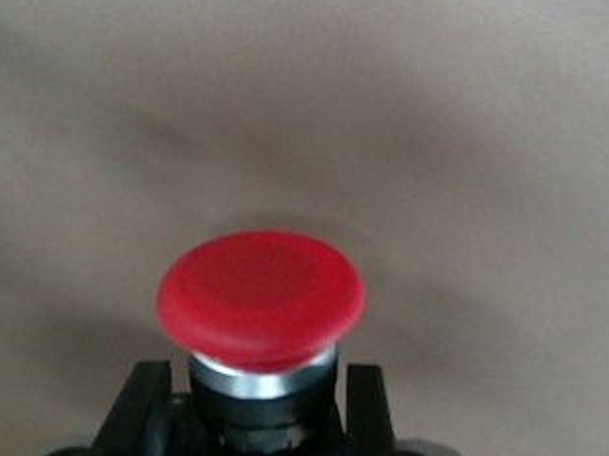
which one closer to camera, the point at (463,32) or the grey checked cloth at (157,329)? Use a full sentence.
There isn't a grey checked cloth in this view.

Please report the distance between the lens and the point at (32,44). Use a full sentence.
The estimated depth of the point at (32,44) from the camera is 7.0 inches.

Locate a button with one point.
(259,290)

